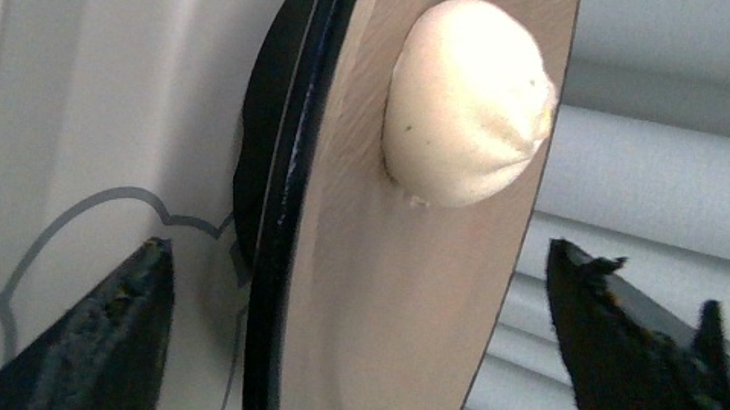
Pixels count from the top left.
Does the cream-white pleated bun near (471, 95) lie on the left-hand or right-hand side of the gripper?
right
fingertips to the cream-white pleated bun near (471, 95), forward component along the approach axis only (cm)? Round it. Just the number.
6
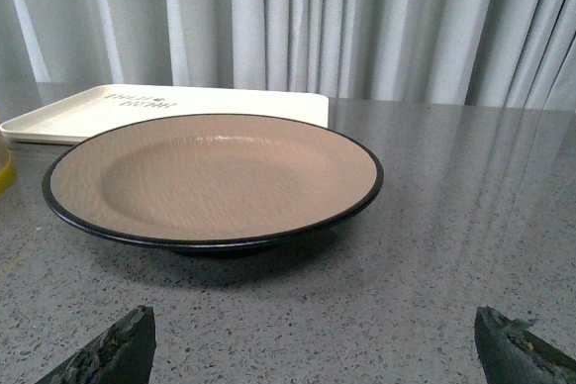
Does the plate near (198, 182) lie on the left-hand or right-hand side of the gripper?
left
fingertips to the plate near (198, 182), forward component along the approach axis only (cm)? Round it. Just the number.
21
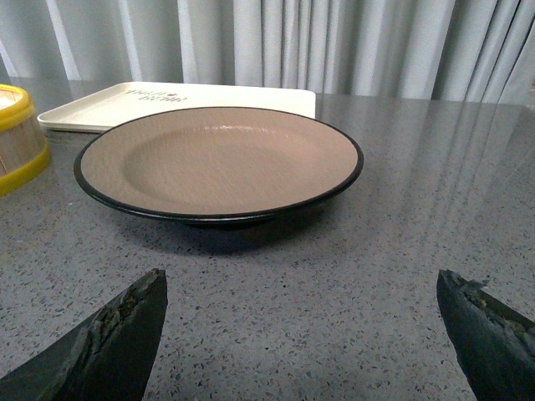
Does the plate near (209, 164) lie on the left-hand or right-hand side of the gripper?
left
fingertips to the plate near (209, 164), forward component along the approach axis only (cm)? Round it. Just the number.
21
